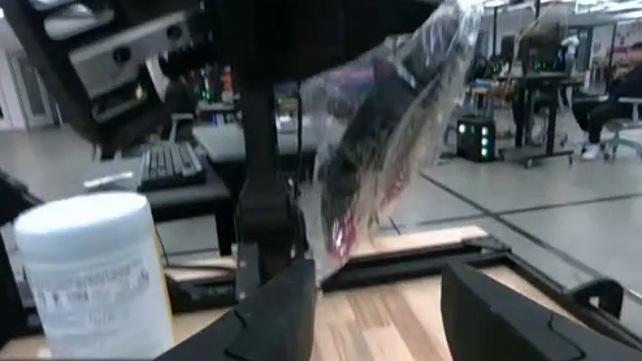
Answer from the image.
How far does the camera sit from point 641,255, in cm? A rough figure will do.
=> 251 cm.
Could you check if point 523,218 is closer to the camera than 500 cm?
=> Yes.
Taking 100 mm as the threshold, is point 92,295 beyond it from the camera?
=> Yes.
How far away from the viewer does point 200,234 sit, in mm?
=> 2809 mm.
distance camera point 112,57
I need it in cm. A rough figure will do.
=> 14 cm.
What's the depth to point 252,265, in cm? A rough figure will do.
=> 67 cm.
